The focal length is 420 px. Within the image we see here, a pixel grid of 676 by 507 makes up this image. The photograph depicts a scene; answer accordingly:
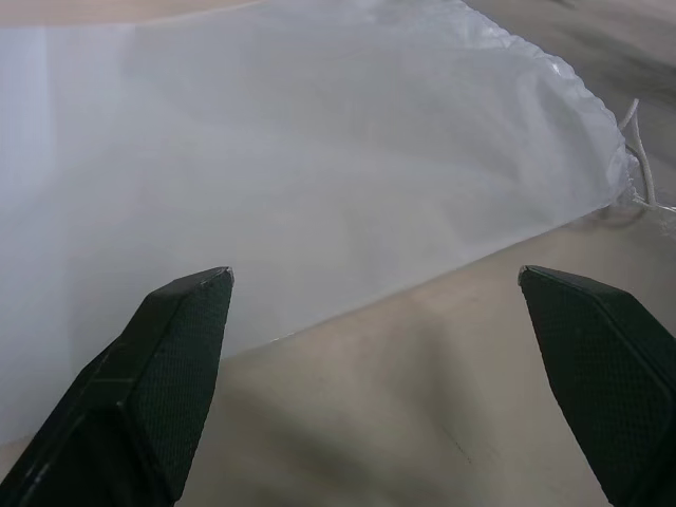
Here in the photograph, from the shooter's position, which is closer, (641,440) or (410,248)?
(641,440)

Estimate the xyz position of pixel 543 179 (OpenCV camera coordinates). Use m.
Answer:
(0.092, -0.033, 0.186)

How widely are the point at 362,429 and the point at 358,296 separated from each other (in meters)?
0.043

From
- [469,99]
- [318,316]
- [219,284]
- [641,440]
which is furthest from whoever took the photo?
[469,99]

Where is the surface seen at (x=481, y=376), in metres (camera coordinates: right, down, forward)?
(0.043, 0.037, 0.126)

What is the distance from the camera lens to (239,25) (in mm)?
233

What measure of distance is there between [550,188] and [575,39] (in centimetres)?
18.0

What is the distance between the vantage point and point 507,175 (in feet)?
0.602

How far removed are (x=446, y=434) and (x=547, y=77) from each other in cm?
22.4

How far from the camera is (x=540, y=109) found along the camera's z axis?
222 mm

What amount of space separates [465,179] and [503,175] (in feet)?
0.063

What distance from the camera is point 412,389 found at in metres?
0.121

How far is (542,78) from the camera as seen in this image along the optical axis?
245 mm

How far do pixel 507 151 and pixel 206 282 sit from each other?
161mm

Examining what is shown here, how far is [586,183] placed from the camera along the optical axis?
189 mm

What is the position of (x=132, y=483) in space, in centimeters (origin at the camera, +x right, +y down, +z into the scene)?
(-3.0, 3.4, 6.0)

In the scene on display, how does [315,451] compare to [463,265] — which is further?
[463,265]

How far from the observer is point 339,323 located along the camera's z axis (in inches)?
5.16

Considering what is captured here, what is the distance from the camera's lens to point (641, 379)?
0.200 feet

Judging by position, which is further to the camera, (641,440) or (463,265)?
(463,265)

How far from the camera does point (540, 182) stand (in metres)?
0.185

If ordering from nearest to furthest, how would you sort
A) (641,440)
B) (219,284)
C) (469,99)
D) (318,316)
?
(641,440) < (219,284) < (318,316) < (469,99)
